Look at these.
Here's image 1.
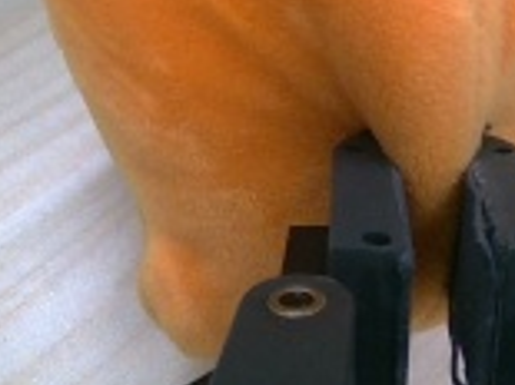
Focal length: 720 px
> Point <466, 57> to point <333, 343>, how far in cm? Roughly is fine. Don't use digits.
Four centimetres.
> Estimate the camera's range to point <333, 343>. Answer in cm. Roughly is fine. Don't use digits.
Seven centimetres.
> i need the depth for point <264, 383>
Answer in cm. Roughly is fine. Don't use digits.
Six centimetres.
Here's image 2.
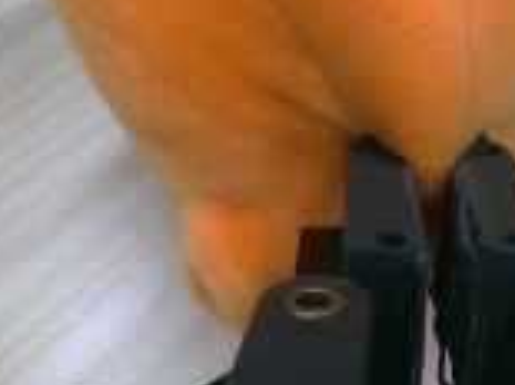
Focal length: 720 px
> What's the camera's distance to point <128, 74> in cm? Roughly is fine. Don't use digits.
Thirteen centimetres.
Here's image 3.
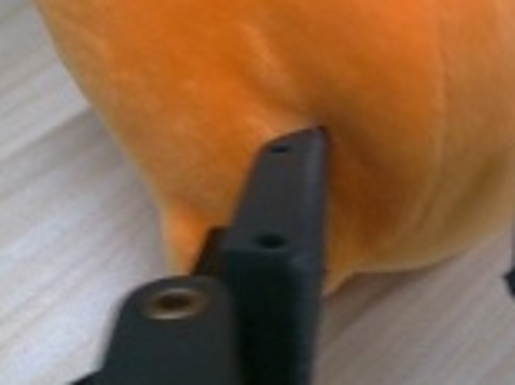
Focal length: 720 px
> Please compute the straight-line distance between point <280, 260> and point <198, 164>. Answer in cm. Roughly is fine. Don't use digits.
Four centimetres.
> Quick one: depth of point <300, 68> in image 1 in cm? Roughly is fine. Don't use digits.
Nine centimetres.
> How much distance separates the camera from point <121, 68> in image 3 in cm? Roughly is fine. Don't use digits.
Twelve centimetres.
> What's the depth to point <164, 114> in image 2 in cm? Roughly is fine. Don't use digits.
Thirteen centimetres.
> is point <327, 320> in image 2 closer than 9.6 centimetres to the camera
Yes.
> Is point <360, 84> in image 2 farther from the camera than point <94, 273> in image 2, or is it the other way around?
Point <94, 273> in image 2.
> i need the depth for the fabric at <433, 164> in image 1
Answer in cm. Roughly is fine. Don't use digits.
Nine centimetres.
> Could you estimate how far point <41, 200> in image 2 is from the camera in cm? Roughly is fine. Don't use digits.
Eighteen centimetres.
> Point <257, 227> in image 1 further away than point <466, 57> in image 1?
Yes.
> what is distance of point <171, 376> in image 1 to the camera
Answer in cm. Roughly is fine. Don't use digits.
Fourteen centimetres.
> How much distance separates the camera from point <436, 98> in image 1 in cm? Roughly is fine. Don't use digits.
Eight centimetres.
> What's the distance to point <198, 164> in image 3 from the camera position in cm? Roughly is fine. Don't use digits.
Eleven centimetres.
